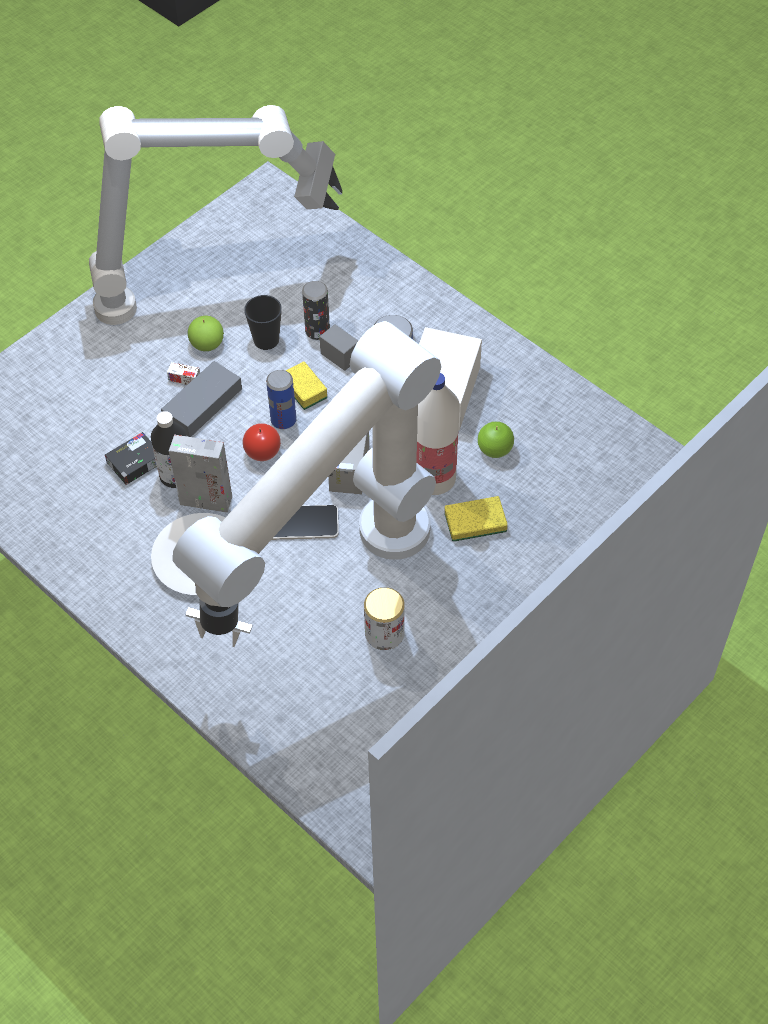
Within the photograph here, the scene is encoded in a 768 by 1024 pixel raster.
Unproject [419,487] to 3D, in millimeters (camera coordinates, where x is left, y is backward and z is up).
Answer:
(-65, -2861, 45)

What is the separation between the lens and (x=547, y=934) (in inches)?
131.51

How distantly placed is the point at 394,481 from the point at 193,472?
40.7 cm

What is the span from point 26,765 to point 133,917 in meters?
0.453

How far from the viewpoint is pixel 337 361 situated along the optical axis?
3263mm

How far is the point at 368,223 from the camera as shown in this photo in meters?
4.527

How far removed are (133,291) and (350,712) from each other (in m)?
1.131

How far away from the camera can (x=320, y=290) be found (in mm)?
3217

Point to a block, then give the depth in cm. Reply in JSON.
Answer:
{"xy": [337, 346], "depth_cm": 323.2}

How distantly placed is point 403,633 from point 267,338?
753 mm

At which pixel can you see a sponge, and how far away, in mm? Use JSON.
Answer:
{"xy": [475, 518], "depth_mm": 3026}

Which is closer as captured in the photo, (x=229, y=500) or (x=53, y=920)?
(x=229, y=500)

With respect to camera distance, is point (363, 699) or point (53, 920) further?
point (53, 920)

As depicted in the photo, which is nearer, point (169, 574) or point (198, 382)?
point (169, 574)

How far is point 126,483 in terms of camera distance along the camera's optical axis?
3.106 metres

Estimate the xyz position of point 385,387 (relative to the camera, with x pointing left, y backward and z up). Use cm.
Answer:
(-0.2, -259.0, 20.6)

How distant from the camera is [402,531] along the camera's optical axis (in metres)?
2.977

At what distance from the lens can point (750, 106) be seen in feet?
15.715

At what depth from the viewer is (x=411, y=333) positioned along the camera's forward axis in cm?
328.3
